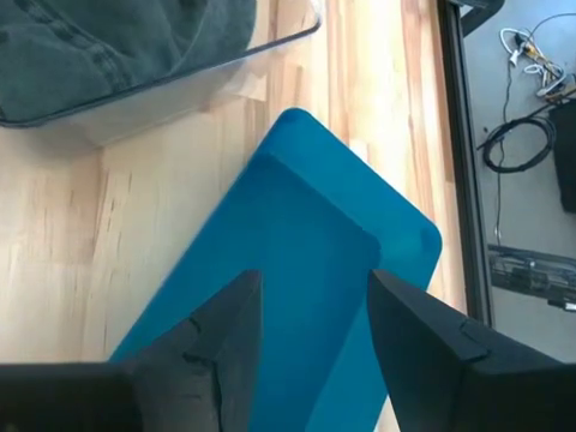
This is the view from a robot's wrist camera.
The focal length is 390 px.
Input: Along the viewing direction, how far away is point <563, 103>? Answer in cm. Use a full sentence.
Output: From the lens, point <563, 103> is about 215.3 centimetres away.
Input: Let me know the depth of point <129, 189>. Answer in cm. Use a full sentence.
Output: The camera sees point <129, 189> at a depth of 30.0 centimetres.
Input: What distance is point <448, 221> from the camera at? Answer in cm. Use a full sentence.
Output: The z-distance from the camera to point <448, 221> is 45.6 centimetres.
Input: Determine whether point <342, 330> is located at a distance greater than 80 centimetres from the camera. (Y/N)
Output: N
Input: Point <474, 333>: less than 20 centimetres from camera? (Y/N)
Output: Y
